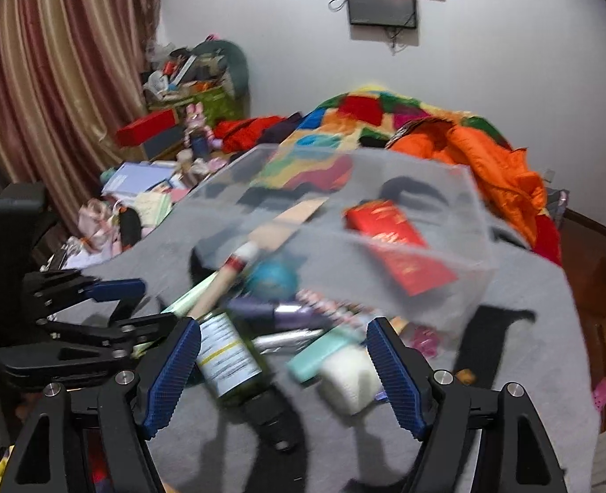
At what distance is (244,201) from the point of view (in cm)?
32.1

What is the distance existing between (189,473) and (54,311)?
156mm

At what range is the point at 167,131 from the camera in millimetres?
1120

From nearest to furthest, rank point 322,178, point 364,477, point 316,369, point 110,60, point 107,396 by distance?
point 107,396
point 364,477
point 316,369
point 322,178
point 110,60

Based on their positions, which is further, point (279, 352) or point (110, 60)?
point (110, 60)

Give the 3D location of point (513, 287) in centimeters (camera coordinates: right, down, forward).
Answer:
(20.6, 3.8, 20.5)

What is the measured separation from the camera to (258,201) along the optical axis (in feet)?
1.16

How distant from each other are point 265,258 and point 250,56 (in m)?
1.94

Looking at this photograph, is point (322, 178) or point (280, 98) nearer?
point (322, 178)

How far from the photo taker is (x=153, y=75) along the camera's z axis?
154.5 cm

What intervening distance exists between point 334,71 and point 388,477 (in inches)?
73.76

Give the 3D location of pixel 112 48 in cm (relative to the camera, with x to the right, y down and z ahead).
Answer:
(-123.4, -134.9, 112.4)

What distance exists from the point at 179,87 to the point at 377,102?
4.636 feet

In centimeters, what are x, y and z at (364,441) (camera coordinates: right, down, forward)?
(4.0, 11.7, 13.2)

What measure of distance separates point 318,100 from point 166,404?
1.92 meters

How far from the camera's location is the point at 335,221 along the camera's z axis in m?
0.31

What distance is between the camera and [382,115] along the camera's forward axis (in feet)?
2.60

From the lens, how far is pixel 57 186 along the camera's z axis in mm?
1176

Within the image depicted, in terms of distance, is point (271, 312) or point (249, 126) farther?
point (249, 126)

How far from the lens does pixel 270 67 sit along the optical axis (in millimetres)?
1595

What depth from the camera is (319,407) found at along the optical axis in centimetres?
15.3

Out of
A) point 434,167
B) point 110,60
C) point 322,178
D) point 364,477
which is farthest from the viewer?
point 110,60

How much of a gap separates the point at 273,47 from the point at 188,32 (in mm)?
754
